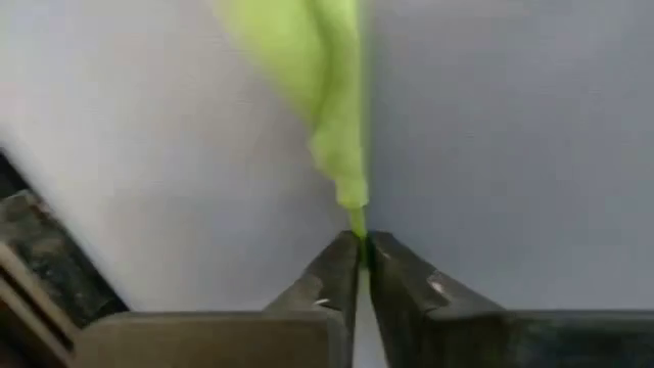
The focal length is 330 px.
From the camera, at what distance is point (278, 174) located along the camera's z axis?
9.7 cm

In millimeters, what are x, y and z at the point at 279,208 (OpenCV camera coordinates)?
(-16, 6, 101)

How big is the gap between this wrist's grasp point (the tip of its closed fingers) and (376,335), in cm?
3.4

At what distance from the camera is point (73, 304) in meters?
0.125

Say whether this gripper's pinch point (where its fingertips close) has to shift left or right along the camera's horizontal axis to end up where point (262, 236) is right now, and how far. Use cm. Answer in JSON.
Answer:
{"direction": "left", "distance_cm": 3.2}

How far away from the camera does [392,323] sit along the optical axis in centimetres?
7.8

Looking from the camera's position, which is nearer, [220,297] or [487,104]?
[487,104]

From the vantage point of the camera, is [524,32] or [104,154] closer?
[524,32]

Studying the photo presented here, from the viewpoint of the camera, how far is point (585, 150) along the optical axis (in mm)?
84

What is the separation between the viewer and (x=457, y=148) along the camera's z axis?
88 mm

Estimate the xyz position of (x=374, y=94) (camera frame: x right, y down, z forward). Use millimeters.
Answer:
(11, -24, 86)

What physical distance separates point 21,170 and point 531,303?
17.2 centimetres

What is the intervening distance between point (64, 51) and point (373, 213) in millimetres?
99

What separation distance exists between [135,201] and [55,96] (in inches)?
1.50

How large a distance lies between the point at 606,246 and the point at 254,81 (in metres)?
0.108

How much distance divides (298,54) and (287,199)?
0.041 metres

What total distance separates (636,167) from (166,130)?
0.128m

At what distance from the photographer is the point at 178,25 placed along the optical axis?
8.6 cm

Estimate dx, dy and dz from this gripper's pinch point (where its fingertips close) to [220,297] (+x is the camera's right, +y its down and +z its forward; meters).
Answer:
(-0.050, 0.021, 0.009)

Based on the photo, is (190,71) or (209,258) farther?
(209,258)

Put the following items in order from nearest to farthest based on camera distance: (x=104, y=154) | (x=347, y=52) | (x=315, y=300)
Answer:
(x=315, y=300), (x=347, y=52), (x=104, y=154)

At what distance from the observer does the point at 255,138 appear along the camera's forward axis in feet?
0.307

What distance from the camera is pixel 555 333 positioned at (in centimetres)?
3.5

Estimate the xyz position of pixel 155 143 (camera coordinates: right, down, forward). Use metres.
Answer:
(-0.053, -0.013, 0.099)

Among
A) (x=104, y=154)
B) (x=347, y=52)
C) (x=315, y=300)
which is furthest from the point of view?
(x=104, y=154)

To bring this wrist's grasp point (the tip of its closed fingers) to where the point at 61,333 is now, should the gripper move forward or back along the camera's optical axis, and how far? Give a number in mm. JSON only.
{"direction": "forward", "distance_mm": 20}

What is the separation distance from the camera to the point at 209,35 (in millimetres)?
86
